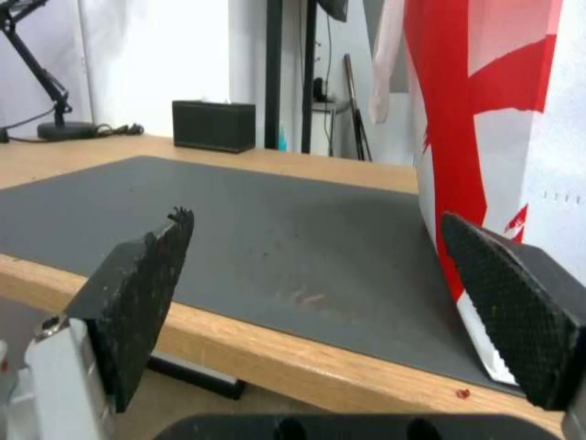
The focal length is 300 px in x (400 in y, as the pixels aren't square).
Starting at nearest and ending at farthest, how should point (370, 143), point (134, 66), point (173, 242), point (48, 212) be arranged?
1. point (173, 242)
2. point (48, 212)
3. point (134, 66)
4. point (370, 143)

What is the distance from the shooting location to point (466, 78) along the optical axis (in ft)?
0.692

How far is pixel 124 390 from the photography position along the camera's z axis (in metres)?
0.076

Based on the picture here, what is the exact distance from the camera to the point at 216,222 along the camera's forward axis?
0.418 meters

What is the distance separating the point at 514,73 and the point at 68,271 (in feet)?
1.328

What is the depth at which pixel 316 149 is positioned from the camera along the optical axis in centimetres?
200.5

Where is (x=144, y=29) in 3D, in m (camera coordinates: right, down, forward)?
(-0.479, -0.451, 0.943)

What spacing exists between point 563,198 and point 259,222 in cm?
32.5

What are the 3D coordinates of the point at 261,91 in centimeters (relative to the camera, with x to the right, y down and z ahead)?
(-12.6, -35.7, 112.0)

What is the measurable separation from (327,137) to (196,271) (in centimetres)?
180.4

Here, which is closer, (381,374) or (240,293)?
(381,374)

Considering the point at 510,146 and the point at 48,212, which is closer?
the point at 510,146

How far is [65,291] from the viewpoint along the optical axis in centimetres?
28.6

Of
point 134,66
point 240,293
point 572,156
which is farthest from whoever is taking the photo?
point 134,66

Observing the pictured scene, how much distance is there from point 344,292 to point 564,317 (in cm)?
22.6

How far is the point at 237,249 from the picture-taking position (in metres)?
0.356

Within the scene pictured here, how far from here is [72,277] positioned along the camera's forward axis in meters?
0.299

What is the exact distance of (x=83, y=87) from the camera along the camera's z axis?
1.007m

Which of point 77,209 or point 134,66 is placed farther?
point 134,66

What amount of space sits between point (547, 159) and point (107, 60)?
1205 millimetres

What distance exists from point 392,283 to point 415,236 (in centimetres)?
12.2

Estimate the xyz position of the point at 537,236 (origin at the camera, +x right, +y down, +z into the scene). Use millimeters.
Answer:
(154, 9, 188)

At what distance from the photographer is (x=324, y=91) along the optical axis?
82.29 inches
